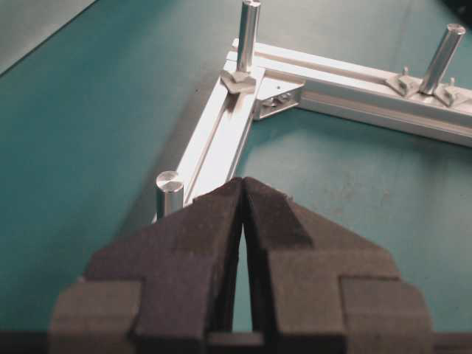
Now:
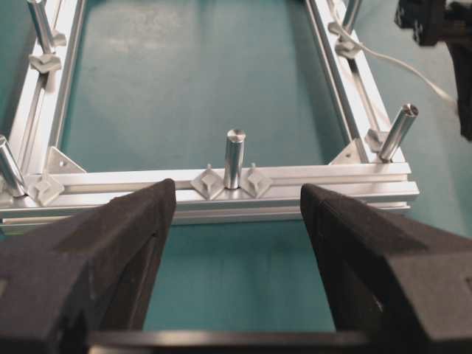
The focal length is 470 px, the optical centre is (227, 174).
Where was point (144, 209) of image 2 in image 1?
on the gripper
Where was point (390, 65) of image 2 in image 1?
out of view
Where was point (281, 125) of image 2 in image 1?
out of view
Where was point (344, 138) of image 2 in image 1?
out of view
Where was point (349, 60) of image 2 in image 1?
out of view
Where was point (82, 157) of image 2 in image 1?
out of view
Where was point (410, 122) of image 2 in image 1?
out of view
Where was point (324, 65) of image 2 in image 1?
out of view
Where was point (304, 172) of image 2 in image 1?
out of view
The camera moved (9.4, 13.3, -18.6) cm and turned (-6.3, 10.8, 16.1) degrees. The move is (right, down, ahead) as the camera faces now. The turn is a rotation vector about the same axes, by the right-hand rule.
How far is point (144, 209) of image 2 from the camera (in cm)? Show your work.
Same point in image 1: it moves with the camera, so can't triangulate
Depth ~ 12.3 cm
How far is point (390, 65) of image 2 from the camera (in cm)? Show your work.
Same point in image 1: out of view, so can't triangulate
Depth ~ 48.6 cm
